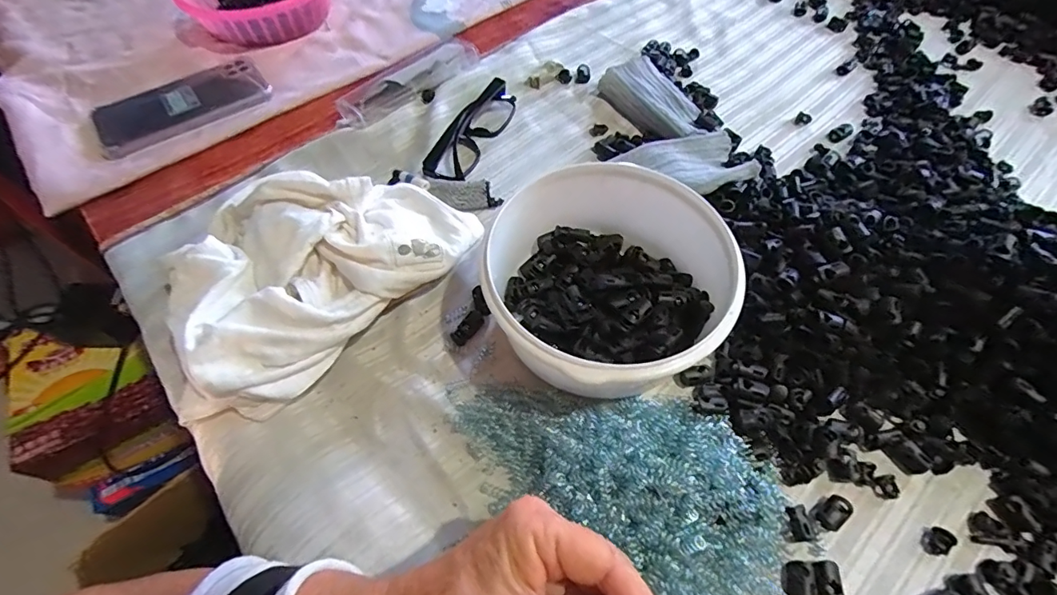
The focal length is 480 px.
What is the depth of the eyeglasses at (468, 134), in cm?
45.4
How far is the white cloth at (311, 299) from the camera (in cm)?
35.8
